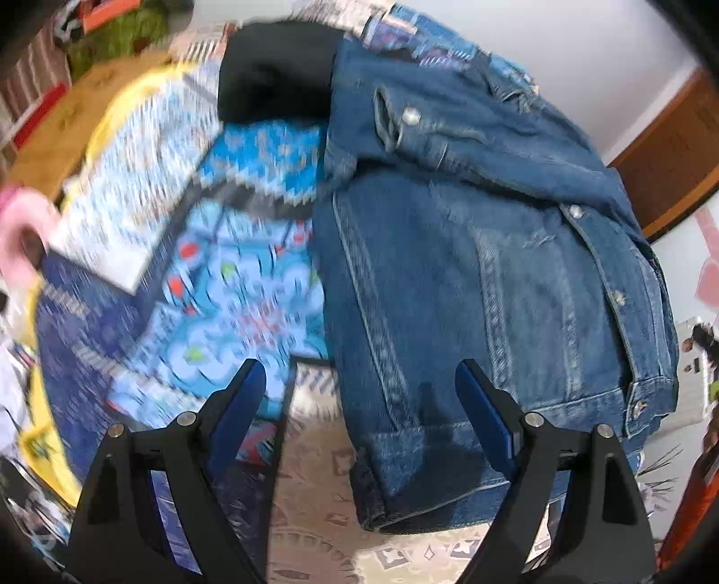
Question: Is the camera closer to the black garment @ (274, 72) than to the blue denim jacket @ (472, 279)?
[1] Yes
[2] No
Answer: 2

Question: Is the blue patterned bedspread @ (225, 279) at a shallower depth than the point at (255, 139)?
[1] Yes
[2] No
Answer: 1

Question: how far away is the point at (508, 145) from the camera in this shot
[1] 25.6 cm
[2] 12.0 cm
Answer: 1

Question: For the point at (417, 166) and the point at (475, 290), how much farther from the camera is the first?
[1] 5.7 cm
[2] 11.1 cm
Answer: 1

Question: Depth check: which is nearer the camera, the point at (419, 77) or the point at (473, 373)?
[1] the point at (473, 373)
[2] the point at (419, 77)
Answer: 1

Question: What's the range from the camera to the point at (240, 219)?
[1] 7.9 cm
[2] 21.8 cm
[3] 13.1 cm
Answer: 2

